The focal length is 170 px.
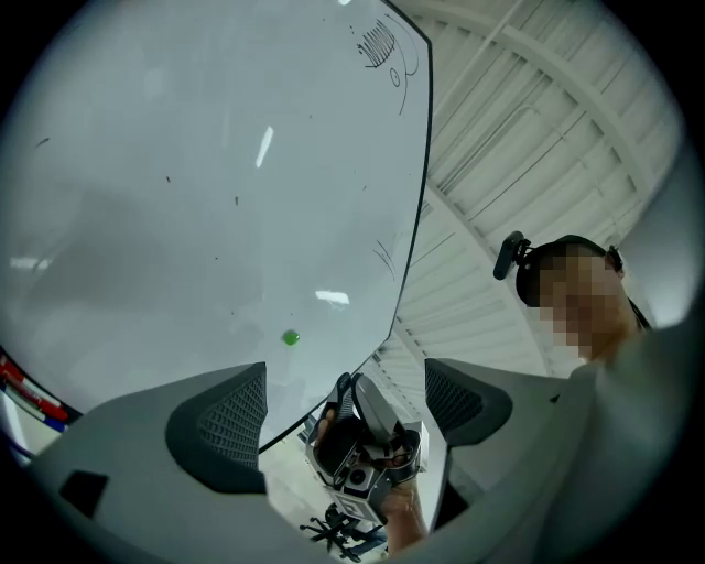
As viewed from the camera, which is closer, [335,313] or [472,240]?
[335,313]

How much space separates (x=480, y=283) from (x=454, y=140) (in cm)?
136.7

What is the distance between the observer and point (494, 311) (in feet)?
4.696

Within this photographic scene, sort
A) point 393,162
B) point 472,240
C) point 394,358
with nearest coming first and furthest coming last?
point 393,162
point 472,240
point 394,358

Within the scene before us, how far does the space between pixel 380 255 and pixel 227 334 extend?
37.2 cm

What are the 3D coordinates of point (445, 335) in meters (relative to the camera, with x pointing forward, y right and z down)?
(2.075, 1.295, 0.747)

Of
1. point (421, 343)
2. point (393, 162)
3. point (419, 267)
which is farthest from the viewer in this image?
point (421, 343)

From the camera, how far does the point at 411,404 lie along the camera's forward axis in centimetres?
381.6

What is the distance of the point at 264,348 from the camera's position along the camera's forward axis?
0.895ft

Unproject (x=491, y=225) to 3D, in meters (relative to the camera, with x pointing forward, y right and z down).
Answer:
(1.165, 1.223, -0.497)

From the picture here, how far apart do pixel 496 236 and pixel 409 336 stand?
198.4cm

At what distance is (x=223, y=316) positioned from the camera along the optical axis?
19.1 centimetres

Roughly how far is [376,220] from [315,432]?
383 millimetres

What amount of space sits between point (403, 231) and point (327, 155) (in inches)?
12.97

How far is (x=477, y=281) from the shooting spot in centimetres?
146.1

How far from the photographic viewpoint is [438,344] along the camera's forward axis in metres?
2.238

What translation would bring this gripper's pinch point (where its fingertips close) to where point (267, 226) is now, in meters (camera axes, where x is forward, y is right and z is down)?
(0.080, -0.115, -0.123)

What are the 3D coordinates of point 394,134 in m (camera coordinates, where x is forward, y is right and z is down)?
(0.265, 0.086, -0.297)

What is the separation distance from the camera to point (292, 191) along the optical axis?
19.2 cm

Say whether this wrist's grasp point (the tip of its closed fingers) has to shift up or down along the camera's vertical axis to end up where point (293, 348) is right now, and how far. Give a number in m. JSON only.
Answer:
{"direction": "down", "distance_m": 0.092}

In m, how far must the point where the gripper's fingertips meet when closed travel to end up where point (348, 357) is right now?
0.557

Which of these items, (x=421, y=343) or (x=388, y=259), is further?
(x=421, y=343)

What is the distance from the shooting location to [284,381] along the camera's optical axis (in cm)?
36.6

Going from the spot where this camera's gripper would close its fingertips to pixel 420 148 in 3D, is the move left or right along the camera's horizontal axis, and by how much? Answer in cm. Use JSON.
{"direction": "right", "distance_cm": 16.7}

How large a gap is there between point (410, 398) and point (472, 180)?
4.656 meters

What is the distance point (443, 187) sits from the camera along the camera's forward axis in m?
1.316

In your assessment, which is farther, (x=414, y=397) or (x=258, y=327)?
(x=414, y=397)
